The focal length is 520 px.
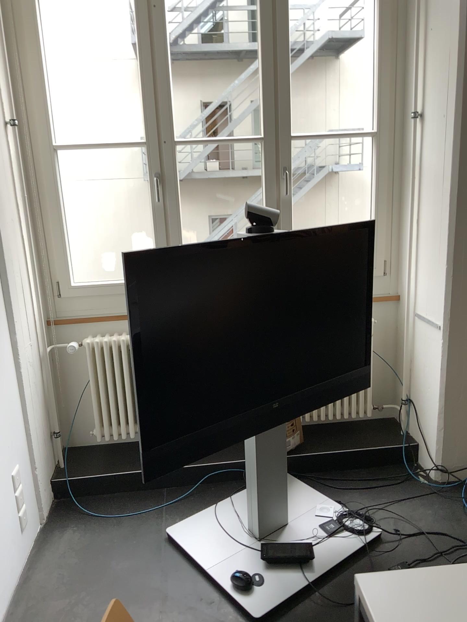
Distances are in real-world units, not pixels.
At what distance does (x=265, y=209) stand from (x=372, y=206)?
3.63 feet

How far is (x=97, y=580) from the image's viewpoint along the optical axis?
2162 mm

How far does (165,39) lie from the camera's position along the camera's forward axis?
8.53ft

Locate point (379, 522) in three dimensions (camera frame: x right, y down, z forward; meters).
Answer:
(0.69, 1.02, 2.42)

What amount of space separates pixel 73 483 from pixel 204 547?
91cm

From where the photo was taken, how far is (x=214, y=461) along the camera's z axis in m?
2.88

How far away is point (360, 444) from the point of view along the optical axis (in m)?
2.96

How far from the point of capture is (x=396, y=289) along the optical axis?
3006 mm

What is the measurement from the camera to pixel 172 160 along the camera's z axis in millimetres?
2752

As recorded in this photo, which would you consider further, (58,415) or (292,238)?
(58,415)

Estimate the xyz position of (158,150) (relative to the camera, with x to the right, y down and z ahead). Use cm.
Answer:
(-39, -80, 271)

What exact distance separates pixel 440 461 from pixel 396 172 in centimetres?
157

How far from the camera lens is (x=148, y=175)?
2.74m

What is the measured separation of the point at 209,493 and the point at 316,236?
144 cm

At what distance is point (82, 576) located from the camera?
2.19 meters

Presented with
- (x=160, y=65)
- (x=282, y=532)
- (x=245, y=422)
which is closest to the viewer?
(x=245, y=422)

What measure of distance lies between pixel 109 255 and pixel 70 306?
1.18ft

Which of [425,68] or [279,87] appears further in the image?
[279,87]

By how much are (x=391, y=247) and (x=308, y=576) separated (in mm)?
1795

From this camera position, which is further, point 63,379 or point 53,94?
point 63,379

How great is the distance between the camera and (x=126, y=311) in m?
1.74

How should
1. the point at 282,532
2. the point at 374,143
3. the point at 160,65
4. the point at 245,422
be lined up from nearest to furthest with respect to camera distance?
the point at 245,422 → the point at 282,532 → the point at 160,65 → the point at 374,143

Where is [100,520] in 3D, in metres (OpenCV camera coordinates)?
(-0.66, 1.07, 2.56)
